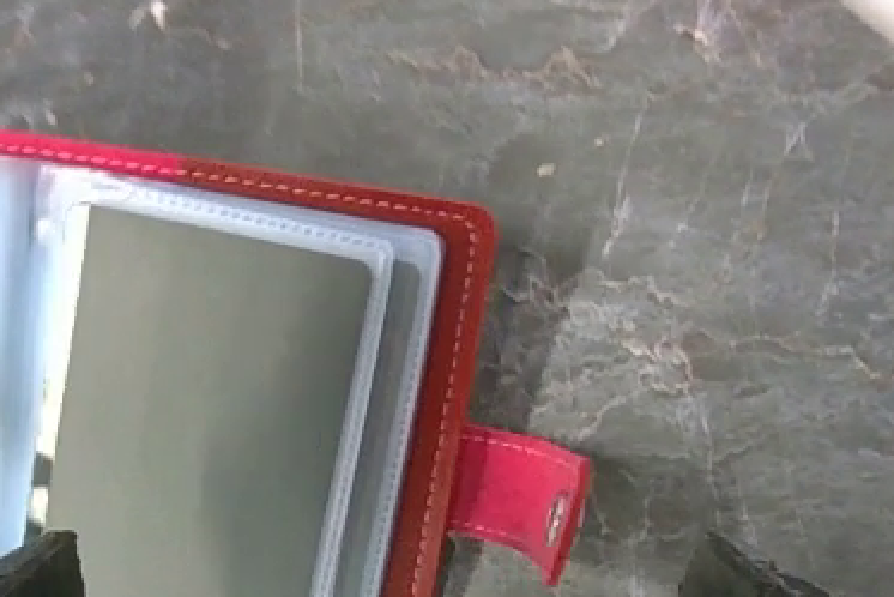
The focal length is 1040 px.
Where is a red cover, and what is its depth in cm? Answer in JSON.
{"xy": [506, 502], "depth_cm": 18.9}
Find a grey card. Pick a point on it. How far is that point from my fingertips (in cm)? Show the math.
Where the fingertips would meet: at (381, 552), depth ≈ 15.0 cm
Grey card: at (216, 312), depth ≈ 17.7 cm
Ahead = object depth - fingertip depth = 17.7 - 15.0 = 2.7 cm
Right of the fingertips ≈ -2.8 cm
Down from the fingertips ≈ -3.8 cm
Straight-line distance = √(ahead² + right² + down²) = √(2.7² + (-2.8)² + (-3.8)²) = 5.4 cm
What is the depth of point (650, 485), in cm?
19.2
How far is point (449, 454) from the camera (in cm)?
18.8
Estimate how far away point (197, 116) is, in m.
0.257
